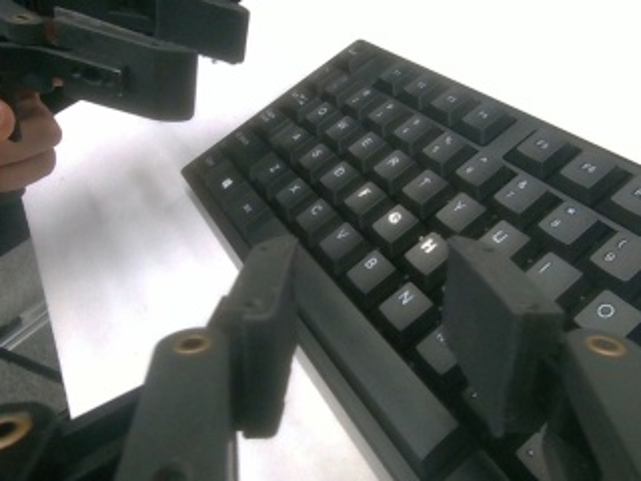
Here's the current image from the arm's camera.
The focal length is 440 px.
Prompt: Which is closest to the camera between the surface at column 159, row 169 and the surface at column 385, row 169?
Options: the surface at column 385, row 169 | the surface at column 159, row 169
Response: the surface at column 385, row 169

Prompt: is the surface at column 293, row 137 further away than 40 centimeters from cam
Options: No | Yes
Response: No

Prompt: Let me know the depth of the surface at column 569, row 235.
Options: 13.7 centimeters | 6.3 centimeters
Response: 13.7 centimeters

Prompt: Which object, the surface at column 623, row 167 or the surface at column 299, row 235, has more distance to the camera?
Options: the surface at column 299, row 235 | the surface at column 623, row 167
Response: the surface at column 299, row 235

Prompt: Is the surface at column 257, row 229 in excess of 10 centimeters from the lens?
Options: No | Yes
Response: Yes

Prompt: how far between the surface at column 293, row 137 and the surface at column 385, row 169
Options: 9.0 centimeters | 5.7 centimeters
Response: 5.7 centimeters

